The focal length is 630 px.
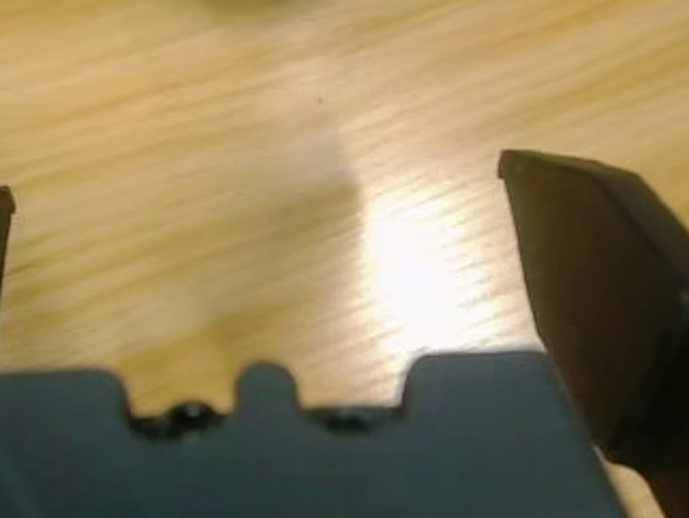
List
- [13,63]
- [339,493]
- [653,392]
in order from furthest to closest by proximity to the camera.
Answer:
1. [13,63]
2. [653,392]
3. [339,493]

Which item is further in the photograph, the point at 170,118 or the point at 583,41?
the point at 583,41

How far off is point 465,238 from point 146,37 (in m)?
0.09

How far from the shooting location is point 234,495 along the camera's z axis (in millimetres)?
47

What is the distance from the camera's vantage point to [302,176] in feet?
0.50

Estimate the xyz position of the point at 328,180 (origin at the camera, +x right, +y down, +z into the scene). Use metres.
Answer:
(-0.004, -0.019, 0.154)

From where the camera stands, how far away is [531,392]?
5.7 cm

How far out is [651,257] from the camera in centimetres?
8.6

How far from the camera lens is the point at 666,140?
0.18 metres

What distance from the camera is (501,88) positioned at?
0.545 ft

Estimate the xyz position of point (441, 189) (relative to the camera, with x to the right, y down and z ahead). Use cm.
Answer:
(2.4, -1.7, 16.3)

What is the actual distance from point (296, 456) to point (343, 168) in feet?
0.37

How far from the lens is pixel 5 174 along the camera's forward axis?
0.13m

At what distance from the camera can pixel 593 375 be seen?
0.10 m

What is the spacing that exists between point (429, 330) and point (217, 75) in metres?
0.08

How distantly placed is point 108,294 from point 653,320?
107mm

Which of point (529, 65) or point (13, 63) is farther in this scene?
point (529, 65)

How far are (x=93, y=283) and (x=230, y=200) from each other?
37 mm

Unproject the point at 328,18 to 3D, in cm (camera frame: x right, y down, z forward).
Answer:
(-0.4, -5.8, 15.2)

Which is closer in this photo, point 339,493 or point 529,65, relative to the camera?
point 339,493

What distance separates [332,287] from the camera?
156mm

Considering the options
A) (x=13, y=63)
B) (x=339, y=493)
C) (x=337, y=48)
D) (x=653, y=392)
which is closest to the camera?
(x=339, y=493)
